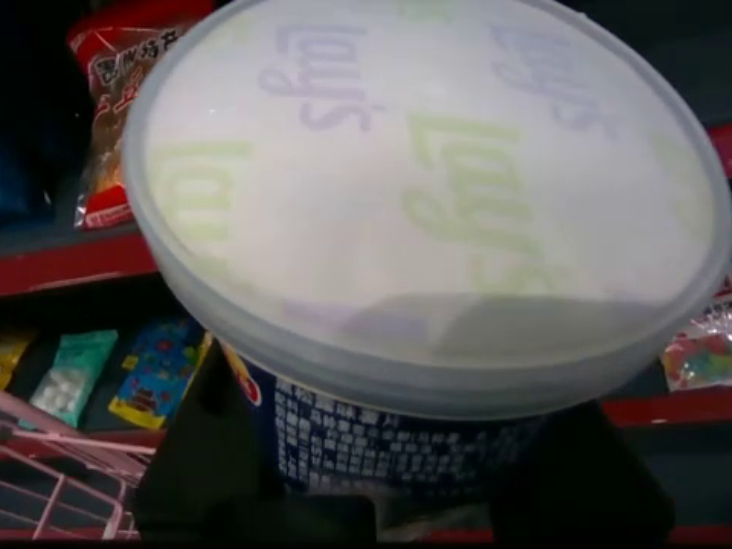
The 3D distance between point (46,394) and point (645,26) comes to 112.6 cm.
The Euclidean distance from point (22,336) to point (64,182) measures 62.5 cm.
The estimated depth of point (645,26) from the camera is 50.0 cm.
